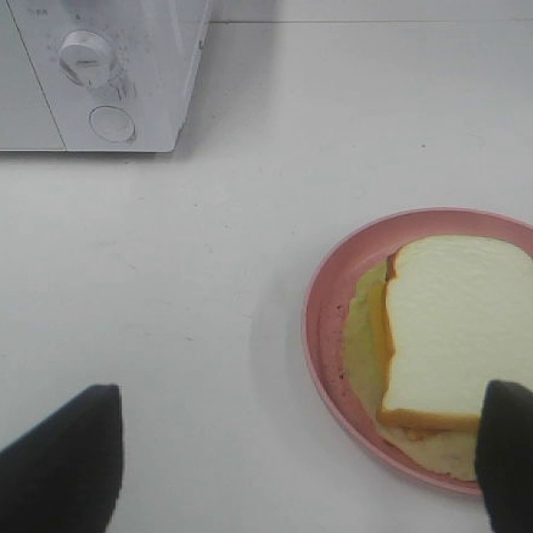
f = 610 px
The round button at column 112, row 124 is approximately 0.035m in width.
